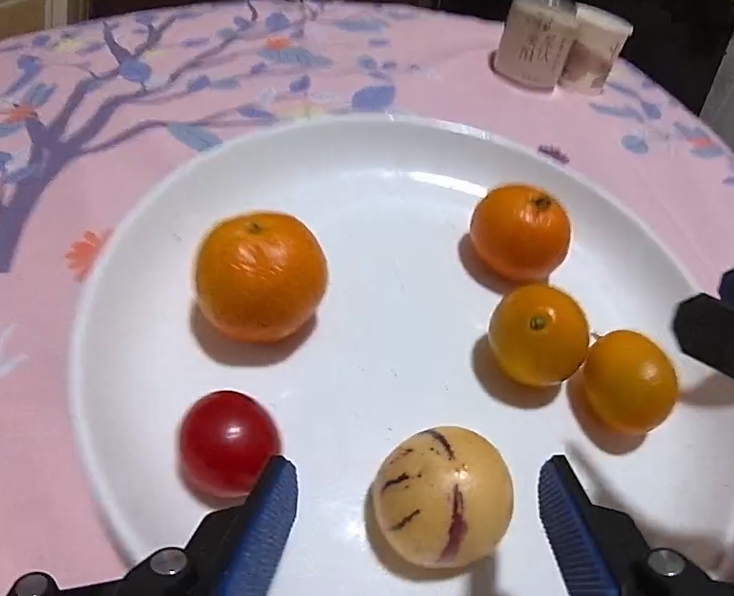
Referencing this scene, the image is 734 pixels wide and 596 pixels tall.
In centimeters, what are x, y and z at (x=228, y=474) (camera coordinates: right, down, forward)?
(-3.9, 4.7, 12.4)

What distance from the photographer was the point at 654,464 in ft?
0.53

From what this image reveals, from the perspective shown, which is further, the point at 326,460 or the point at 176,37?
the point at 176,37

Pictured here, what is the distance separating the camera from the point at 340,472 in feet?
0.49

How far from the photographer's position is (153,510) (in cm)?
11.5

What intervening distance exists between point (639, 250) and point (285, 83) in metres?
0.27

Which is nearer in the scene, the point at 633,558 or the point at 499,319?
the point at 633,558

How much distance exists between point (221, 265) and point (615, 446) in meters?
0.16

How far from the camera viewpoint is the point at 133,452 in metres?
0.13

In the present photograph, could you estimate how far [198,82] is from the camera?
34.0 centimetres

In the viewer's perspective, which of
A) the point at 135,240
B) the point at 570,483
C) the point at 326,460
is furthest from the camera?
the point at 135,240

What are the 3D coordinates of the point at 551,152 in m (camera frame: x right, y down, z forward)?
(0.134, -0.111, 0.337)

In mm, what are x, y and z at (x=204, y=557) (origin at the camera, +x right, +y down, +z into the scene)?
(-30, 45, 76)

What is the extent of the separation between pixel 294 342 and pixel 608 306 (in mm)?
148

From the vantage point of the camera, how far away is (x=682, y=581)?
57 mm

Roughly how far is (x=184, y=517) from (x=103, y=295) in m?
0.08

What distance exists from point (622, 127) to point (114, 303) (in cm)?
43.7

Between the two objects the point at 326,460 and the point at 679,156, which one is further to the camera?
the point at 679,156

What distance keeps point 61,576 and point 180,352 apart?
0.297ft

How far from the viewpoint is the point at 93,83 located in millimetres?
322

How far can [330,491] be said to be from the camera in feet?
0.48

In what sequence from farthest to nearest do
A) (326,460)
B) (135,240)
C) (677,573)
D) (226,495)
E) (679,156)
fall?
(679,156) > (135,240) > (326,460) > (226,495) > (677,573)

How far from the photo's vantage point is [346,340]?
7.34 inches
